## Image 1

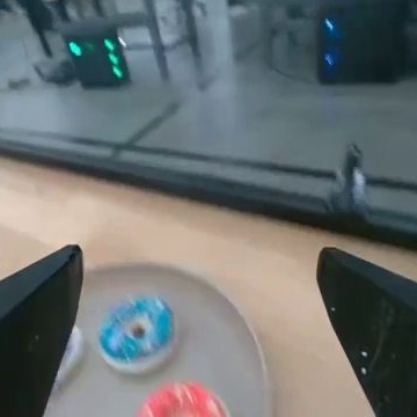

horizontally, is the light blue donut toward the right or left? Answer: left
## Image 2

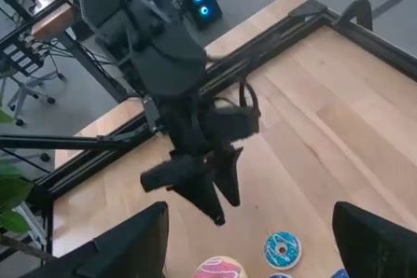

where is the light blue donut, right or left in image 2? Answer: right
